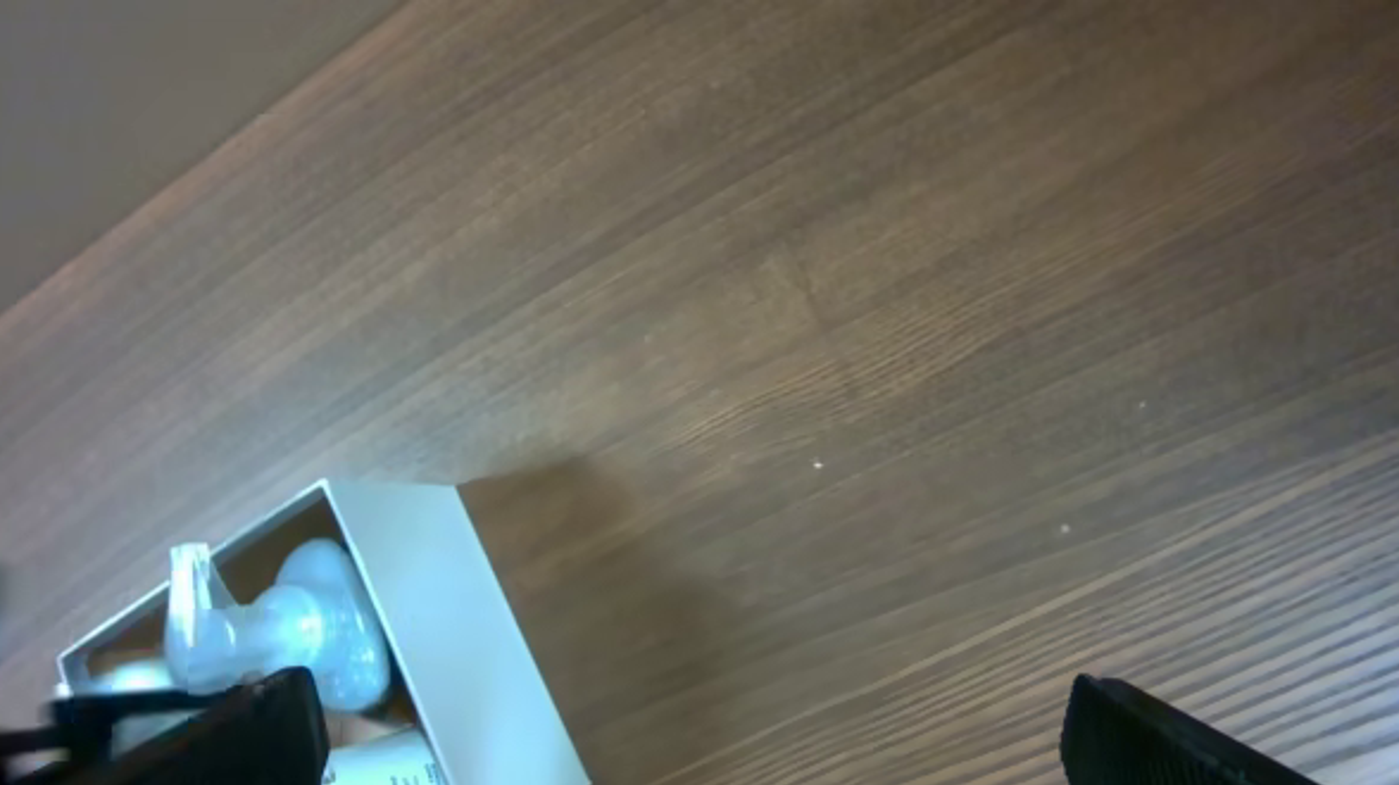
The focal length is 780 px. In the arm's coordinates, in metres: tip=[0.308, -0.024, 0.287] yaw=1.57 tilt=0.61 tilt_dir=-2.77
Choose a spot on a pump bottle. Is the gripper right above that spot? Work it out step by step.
Pump bottle: at (272, 631)
Going straight down, the gripper lands at: (866, 575)
Offset right in the image: about -0.226 m
Offset up in the image: about -0.020 m
Image right, in the arm's axes = (cos(yaw), sin(yaw)) = (cos(1.57), sin(1.57)) = (0.001, 1.000)
Image up, in the arm's axes = (-sin(yaw), cos(yaw)) = (-1.000, 0.001)
Move = offset right * image right + offset up * image up = -0.226 * (0.001, 1.000) + (-0.020) * (-1.000, 0.001) = (0.020, -0.226) m
Target = tip + move = (0.308, -0.024) + (0.020, -0.226) = (0.328, -0.250) m
Distance to move = sqrt(0.020^2 + (-0.226)^2) = 0.227 m
Lined up (within 0.02 m)? 0.227 >= 0.02, so no
